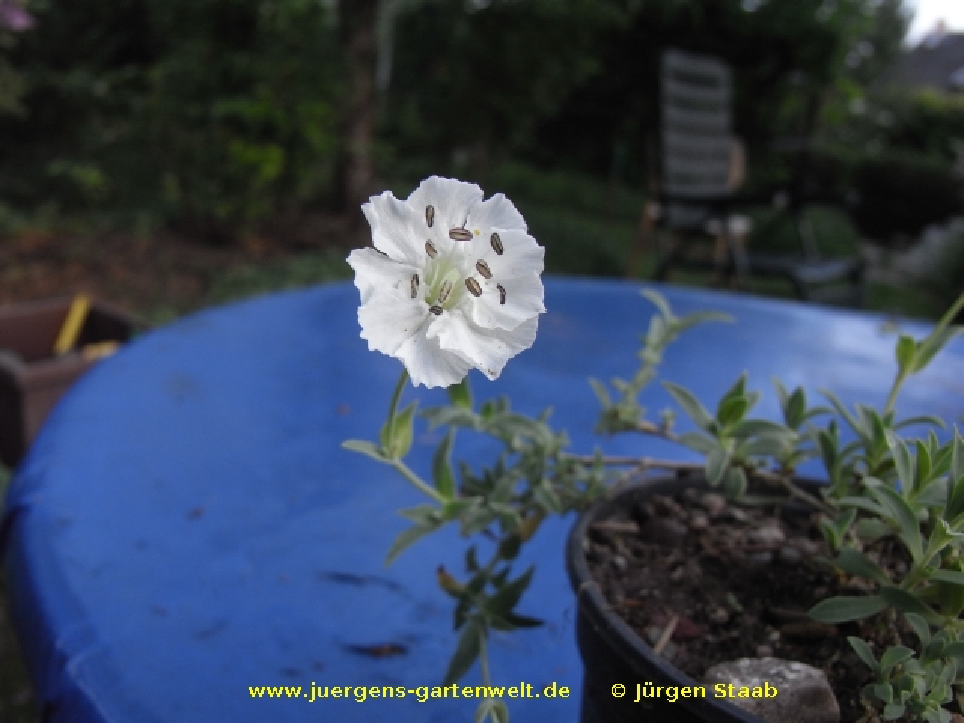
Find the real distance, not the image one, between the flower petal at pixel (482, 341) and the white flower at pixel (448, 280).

1.1cm.

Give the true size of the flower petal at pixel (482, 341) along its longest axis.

1.3cm.

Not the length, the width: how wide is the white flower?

2.5cm.

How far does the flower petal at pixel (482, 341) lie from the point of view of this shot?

16.9cm.

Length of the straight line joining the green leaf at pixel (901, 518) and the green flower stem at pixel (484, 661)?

6.3cm.

